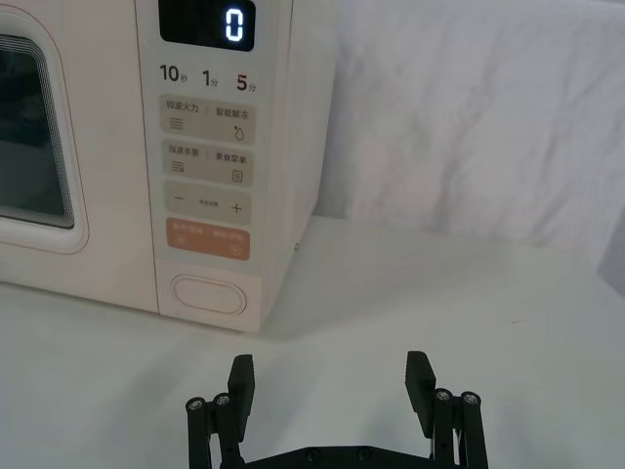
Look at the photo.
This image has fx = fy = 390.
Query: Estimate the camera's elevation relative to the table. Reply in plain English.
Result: The camera is 217 mm above the table.
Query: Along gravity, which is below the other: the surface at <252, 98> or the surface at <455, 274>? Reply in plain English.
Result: Of the surface at <252, 98> and the surface at <455, 274>, the surface at <455, 274> is lower.
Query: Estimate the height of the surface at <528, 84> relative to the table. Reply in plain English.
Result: The surface at <528, 84> is 196 mm above the table.
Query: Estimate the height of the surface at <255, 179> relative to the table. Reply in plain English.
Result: The surface at <255, 179> is 134 mm above the table.
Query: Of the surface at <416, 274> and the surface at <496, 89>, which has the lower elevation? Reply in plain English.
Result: The one that's lower is the surface at <416, 274>.
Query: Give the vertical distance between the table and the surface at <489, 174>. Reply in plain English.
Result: Relative to the table, the height of the surface at <489, 174> is 68 mm.
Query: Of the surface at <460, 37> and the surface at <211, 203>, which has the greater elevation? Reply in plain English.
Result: Of the surface at <460, 37> and the surface at <211, 203>, the surface at <460, 37> is higher.
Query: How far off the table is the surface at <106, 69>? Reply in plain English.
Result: The surface at <106, 69> is 185 mm above the table.
